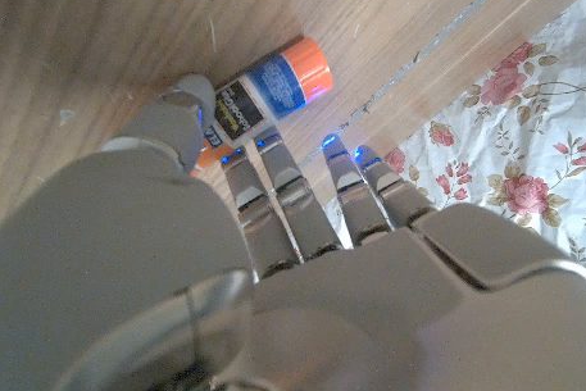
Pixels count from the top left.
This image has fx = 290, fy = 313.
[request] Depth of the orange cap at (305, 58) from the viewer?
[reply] 13.2cm
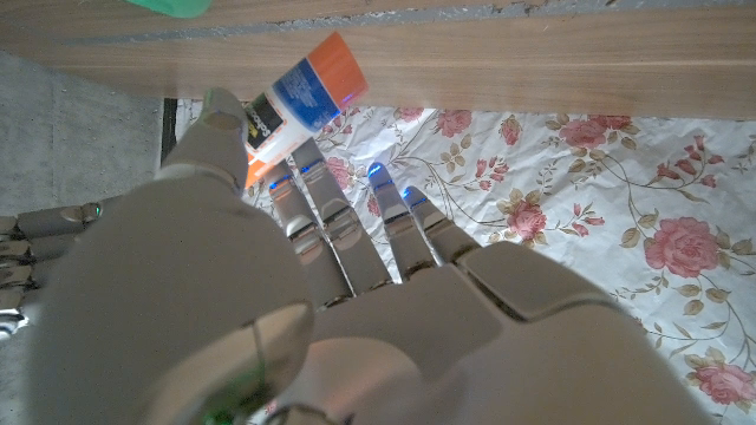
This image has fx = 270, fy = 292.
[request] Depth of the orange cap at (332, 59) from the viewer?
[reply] 11.0cm
